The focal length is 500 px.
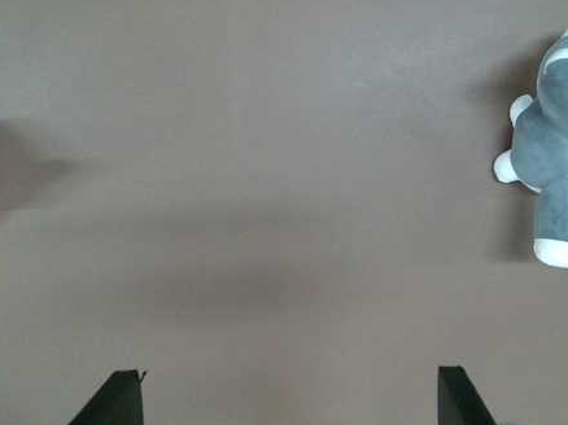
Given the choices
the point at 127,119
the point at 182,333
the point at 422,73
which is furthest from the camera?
the point at 182,333

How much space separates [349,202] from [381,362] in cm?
22.5

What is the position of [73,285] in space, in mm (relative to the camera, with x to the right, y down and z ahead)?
(-284, 99, 705)

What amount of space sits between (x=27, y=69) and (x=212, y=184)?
276 mm

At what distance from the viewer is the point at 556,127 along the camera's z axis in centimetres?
51.5

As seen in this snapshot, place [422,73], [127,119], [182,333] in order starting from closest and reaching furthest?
[422,73] < [127,119] < [182,333]

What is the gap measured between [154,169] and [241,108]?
139 mm

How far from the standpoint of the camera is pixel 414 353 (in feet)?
2.225

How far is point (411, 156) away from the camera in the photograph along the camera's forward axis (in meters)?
0.631

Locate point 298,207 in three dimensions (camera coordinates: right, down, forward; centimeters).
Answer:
(2.0, -0.6, 65.7)

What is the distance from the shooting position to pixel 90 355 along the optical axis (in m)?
0.721

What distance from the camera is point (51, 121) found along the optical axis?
66.7 cm

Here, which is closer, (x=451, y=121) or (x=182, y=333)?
(x=451, y=121)

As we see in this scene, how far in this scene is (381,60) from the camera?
61.4cm

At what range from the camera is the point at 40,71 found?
0.657m

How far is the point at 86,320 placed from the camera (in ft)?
2.336

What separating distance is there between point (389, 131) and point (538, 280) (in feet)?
0.925

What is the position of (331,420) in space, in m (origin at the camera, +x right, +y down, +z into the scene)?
(0.067, 0.290, 0.706)

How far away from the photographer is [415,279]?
0.660 meters

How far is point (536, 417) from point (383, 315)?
262 millimetres

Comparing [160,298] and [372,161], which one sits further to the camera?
[160,298]

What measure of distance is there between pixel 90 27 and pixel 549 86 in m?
0.546

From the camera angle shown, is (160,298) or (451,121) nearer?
(451,121)
